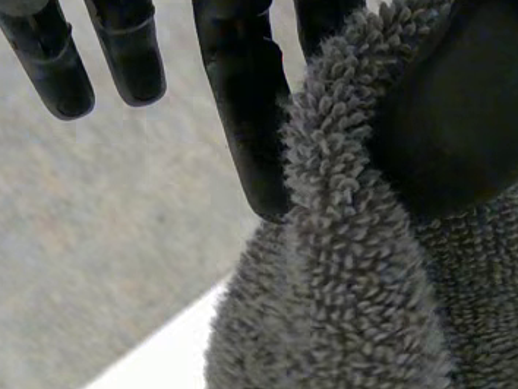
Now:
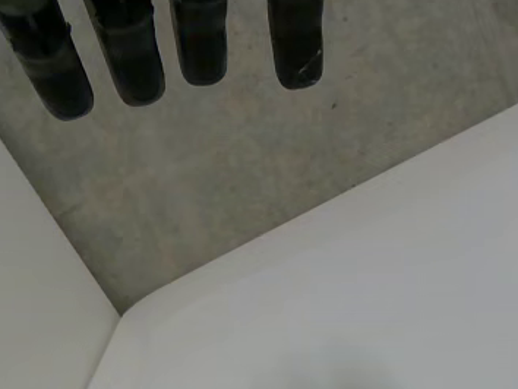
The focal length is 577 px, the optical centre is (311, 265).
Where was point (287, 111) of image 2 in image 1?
[109, 233]
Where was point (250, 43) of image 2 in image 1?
[55, 168]
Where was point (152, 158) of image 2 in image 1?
out of view
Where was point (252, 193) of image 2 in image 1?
[86, 327]
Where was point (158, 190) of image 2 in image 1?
out of view
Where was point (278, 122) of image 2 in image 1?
[102, 245]
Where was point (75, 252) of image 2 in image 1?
out of view
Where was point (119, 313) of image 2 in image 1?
out of view
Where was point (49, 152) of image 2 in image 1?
out of view
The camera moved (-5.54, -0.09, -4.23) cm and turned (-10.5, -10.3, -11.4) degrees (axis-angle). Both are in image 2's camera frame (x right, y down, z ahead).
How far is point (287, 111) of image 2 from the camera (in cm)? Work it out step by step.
Same point in image 1: (109, 233)
Lens distortion: small
Corrected for the turn = (109, 233) rotated by (10.5, 10.3, 11.4) degrees = (235, 100)
Disparity in x = 235 - 287 = -52 px
Pixels from centre = 235 - 311 = -76 px
Depth = (focal length * move right - pixels from centre * move ahead) / disparity = (577 * (-5.54) - (-76) * (-4.23)) / (-52) = (-3196.58 - 321.48) / (-52) = -3518.06 / (-52) = 67.7 cm
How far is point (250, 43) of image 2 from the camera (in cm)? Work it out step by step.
Same point in image 1: (55, 168)
Lens distortion: small
Corrected for the turn = (55, 168) rotated by (10.5, 10.3, 11.4) degrees = (194, 25)
Disparity in x = 194 - 250 = -56 px
Pixels from centre = 194 - 311 = -117 px
Depth = (focal length * move right - pixels from centre * move ahead) / disparity = (577 * (-5.54) - (-117) * (-4.23)) / (-56) = (-3196.58 - 494.91) / (-56) = -3691.49 / (-56) = 65.9 cm
